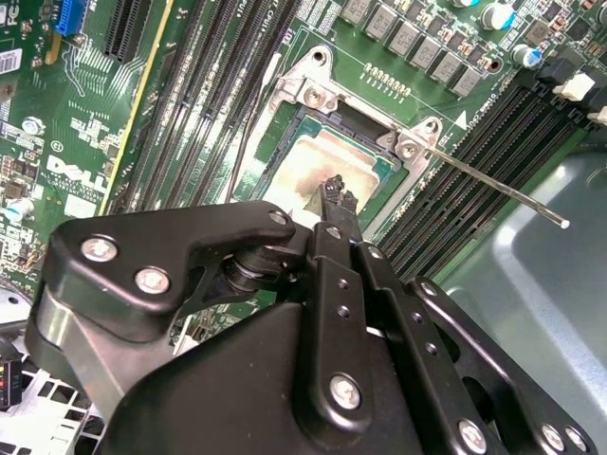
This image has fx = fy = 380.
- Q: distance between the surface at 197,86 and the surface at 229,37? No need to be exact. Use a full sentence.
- The actual distance between the surface at 197,86 and the surface at 229,37 is close to 2 centimetres.
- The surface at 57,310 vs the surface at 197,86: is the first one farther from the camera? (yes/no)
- No
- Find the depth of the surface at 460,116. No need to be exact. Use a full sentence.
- From the look of it, the surface at 460,116 is 16 centimetres from the camera.
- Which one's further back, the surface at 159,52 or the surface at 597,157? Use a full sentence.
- Comparing how far the surface at 159,52 and the surface at 597,157 are from the camera, the farther is the surface at 597,157.
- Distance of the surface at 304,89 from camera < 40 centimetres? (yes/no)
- Yes
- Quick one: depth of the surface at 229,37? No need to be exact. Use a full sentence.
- The depth of the surface at 229,37 is 14 centimetres.
